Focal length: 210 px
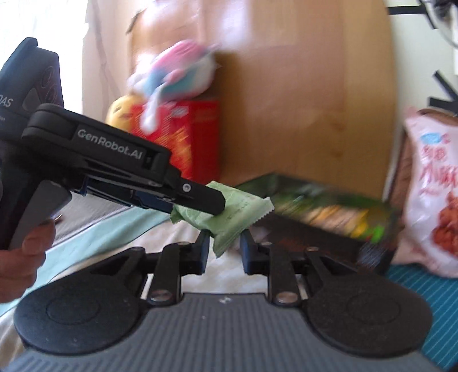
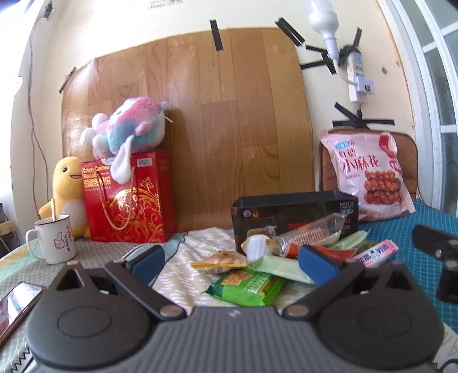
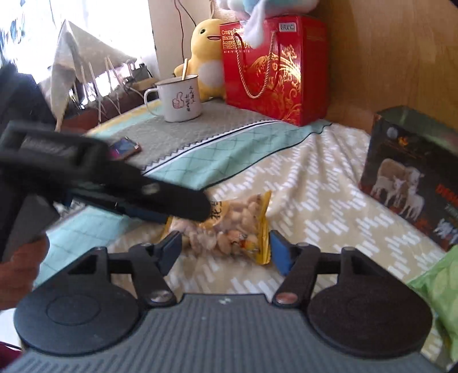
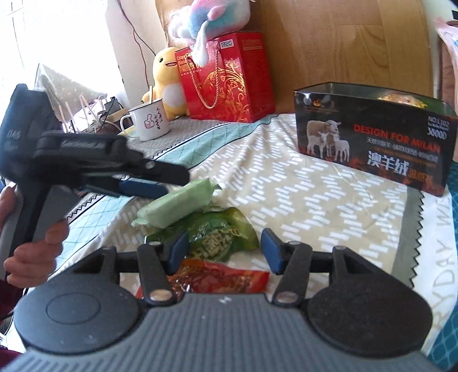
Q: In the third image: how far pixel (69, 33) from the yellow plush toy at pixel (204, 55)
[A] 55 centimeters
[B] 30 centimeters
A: [A]
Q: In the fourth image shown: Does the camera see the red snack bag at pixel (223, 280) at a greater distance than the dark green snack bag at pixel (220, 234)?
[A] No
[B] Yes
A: [A]
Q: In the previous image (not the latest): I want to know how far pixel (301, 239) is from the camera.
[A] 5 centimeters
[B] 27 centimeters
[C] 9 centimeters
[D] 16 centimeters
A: [D]
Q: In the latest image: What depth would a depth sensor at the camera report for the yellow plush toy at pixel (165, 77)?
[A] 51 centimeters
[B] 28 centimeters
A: [A]
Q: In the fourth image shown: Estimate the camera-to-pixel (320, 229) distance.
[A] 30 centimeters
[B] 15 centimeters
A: [B]
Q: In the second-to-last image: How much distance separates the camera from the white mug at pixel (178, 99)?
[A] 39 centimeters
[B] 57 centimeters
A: [A]
